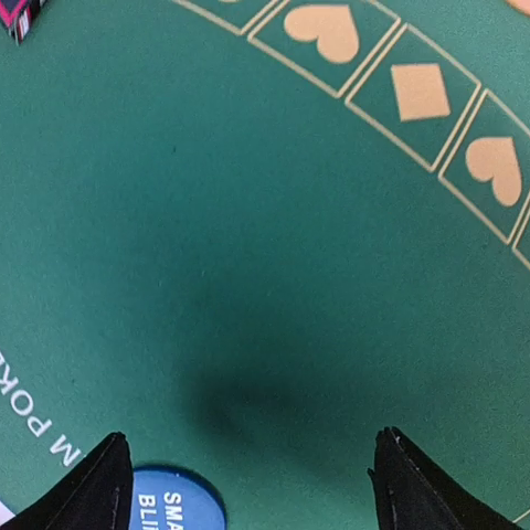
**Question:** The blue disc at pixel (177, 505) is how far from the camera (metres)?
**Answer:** 0.118 m

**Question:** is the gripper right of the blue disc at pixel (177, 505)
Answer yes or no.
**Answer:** yes

